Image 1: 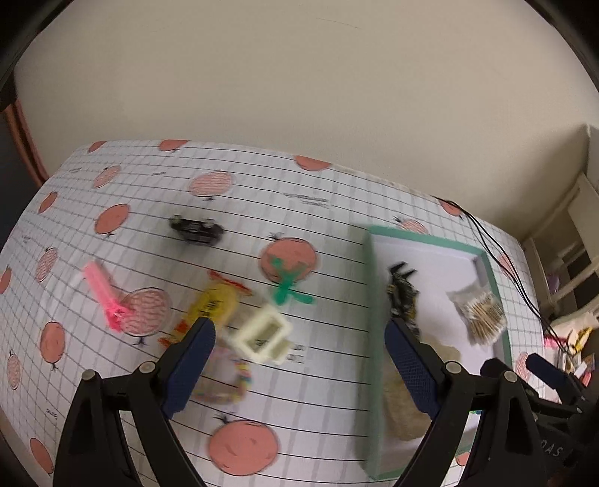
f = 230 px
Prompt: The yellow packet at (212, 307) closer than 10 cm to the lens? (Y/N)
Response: N

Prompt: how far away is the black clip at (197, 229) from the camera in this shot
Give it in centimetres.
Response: 24.6 cm

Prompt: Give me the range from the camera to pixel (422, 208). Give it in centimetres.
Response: 36.4 cm

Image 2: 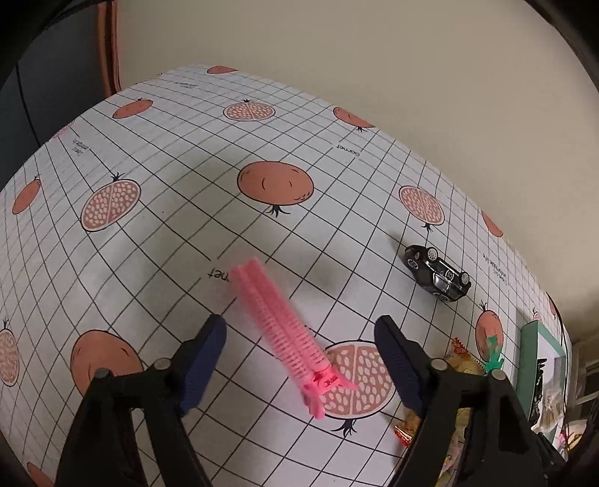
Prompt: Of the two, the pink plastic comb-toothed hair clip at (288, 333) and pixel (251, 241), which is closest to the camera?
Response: The pink plastic comb-toothed hair clip at (288, 333)

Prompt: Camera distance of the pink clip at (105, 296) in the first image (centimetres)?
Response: 18.8 cm

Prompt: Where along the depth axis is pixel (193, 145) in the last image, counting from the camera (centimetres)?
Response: 21.1 cm

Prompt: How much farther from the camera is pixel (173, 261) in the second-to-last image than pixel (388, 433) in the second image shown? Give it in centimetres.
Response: 12.8 cm

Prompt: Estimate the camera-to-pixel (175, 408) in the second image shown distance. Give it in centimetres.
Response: 5.1 cm

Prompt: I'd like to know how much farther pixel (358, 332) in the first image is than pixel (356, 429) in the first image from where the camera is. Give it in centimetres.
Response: 5.8 cm

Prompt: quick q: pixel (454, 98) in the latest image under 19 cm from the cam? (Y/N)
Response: N

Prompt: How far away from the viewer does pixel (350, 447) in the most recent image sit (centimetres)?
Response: 11.6 cm

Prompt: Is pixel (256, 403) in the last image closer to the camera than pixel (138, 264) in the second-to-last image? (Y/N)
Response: Y

